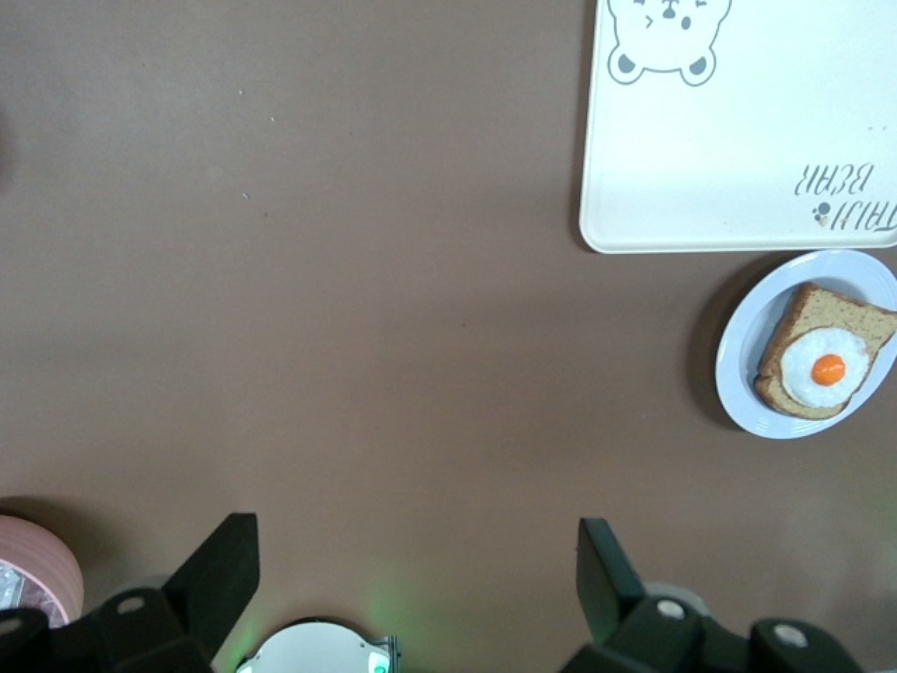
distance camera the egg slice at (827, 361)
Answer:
Depth: 57.3 centimetres.
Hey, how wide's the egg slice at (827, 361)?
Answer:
Around 9.0 centimetres across.
